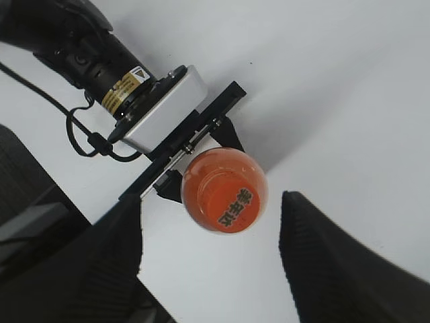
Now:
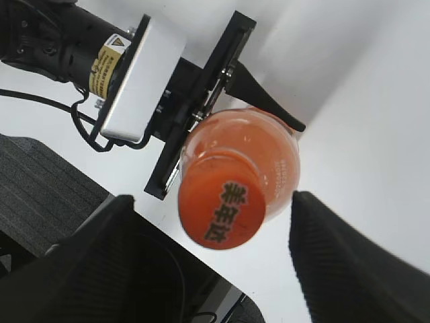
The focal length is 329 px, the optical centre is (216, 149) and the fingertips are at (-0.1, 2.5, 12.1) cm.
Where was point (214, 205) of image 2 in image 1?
[231, 201]
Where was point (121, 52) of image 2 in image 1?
[141, 81]
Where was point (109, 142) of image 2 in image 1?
[95, 150]
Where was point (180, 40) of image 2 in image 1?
[203, 91]
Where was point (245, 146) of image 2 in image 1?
[244, 172]
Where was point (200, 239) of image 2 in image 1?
[214, 222]
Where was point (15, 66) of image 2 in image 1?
[43, 62]
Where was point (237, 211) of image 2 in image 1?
[243, 208]
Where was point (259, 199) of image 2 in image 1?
[257, 203]
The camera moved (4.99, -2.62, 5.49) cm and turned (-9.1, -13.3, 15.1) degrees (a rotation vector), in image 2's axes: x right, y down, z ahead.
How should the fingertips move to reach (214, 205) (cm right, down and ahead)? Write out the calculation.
In image 1: (231, 201)
Lens distortion: small
With the camera's turn undone = (231, 201) rotated by (9.1, 13.3, -15.1) degrees = (315, 134)
Parallax in x = 315 - 214 = 101 px
Pixels from centre = 315 - 216 = 99 px
Depth = (focal length * move right - pixels from centre * move ahead) / parallax = (329 * 4.99 - 99 * 5.49) / 101 = (1641.71 - 543.51) / 101 = 1098.2 / 101 = 10.9 cm
Right of the camera = (x - centre x) * depth / focal length = (214 - 216) * 10.9 / 329 = -0.1 cm
Down from the camera = (y - centre y) * depth / focal length = (205 - 149) * 10.9 / 329 = 1.9 cm
Offset = (right, down, depth) - fingertips = (-0.1, 1.9, 10.9) - (-0.1, 2.5, 12.1) = (0.0, -0.6, -1.2) cm
Would the fingertips close on that exact spot? maybe
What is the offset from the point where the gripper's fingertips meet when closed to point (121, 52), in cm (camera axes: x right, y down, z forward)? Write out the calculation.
In image 1: (141, 81)
Lens distortion: small
With the camera's turn undone = (141, 81) rotated by (9.1, 13.3, -15.1) degrees = (194, 40)
Parallax in x = 194 - 121 = 73 px
Pixels from centre = 194 - 216 = -22 px
Depth = (focal length * move right - pixels from centre * move ahead) / parallax = (329 * 4.99 - (-22) * 5.49) / 73 = (1641.71 - (-120.78)) / 73 = 1762.49 / 73 = 24.1 cm
Right of the camera = (x - centre x) * depth / focal length = (121 - 216) * 24.1 / 329 = -7.0 cm
Down from the camera = (y - centre y) * depth / focal length = (52 - 149) * 24.1 / 329 = -7.1 cm
Offset = (right, down, depth) - fingertips = (-7.0, -7.1, 24.1) - (-0.1, 2.5, 12.1) = (-6.9, -9.6, 12.0) cm
Would the fingertips close on that exact spot? no
